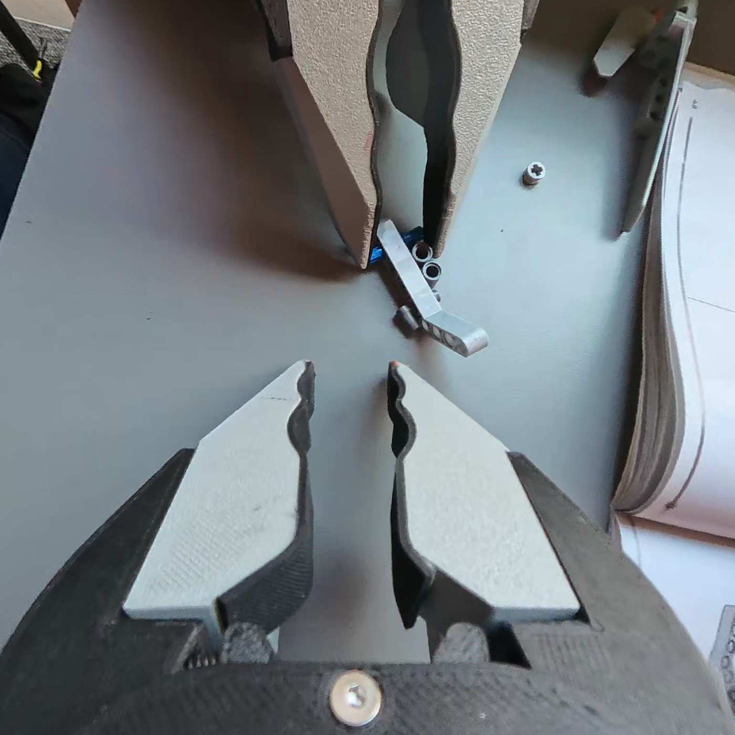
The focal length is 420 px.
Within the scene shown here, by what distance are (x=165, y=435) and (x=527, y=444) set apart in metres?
0.13

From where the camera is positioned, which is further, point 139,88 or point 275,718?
point 139,88

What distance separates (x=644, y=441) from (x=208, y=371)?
0.512 feet

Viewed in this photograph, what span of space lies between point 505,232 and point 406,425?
0.11m

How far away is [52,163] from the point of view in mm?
160

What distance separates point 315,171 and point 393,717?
139 mm

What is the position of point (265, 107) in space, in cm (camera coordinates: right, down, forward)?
(-4.0, -10.0, 17.5)

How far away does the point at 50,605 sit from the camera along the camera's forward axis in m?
0.06

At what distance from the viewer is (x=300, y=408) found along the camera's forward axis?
0.11 m

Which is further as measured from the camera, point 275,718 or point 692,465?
point 692,465

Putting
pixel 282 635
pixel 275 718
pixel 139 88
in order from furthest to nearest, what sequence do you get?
pixel 139 88, pixel 282 635, pixel 275 718

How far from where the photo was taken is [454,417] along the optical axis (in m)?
0.11

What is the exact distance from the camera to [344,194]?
0.454 feet

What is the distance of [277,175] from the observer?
0.556 ft

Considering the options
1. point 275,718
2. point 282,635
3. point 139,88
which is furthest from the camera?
point 139,88

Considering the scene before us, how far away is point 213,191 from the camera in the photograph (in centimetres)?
16.5

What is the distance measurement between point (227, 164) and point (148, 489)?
0.13 m

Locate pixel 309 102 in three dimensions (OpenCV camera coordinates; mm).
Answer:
(-16, -71, 122)

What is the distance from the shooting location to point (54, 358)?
0.14m

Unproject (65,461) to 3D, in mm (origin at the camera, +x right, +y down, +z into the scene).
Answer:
(-103, 32, 138)

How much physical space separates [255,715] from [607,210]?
0.671 ft

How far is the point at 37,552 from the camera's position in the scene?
13.1cm
